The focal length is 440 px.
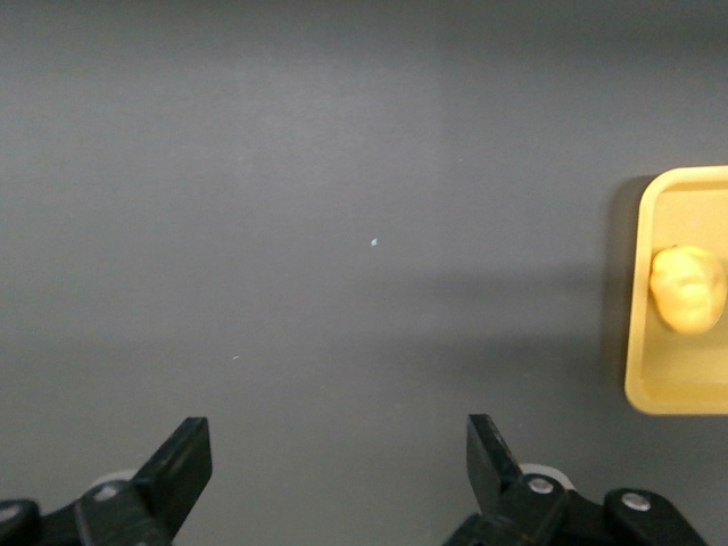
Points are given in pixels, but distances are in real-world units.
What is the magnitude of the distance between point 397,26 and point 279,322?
34.4 centimetres

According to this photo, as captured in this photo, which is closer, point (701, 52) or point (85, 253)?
point (701, 52)

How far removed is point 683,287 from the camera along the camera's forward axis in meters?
0.43

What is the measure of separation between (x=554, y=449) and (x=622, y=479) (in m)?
0.09

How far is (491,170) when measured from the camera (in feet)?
1.53

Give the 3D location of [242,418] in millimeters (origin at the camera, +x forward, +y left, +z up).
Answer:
(549, 156, -175)

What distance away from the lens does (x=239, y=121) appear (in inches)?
18.69

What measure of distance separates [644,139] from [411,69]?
0.25 meters

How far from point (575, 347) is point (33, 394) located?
67.3 cm

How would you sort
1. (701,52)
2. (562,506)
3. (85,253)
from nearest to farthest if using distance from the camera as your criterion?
(562,506), (701,52), (85,253)

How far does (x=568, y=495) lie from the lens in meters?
0.10

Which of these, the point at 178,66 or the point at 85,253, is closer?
the point at 178,66

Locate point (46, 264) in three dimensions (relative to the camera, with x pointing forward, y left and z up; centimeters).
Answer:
(52.5, 38.6, 1.6)

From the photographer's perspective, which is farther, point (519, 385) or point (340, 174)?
point (519, 385)

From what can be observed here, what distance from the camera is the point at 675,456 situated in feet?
1.70

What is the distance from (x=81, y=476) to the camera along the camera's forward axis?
0.58 metres

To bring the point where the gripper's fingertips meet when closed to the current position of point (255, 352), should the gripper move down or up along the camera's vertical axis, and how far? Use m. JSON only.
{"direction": "down", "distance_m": 0.027}

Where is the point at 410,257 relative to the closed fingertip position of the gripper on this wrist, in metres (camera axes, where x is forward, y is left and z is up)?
(0.328, -0.058, 0.085)

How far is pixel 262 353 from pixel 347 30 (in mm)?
369

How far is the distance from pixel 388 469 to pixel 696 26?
1.898ft

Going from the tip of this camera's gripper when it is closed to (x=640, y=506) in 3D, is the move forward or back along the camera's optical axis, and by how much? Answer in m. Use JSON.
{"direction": "back", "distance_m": 0.070}

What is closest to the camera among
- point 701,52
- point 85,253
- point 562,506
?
point 562,506

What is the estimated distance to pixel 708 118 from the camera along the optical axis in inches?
17.37

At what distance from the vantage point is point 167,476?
12.0 cm

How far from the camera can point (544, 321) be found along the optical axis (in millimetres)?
496

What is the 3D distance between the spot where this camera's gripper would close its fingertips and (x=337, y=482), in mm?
442

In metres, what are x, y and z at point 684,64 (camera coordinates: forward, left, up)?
(0.433, -0.313, 0.212)
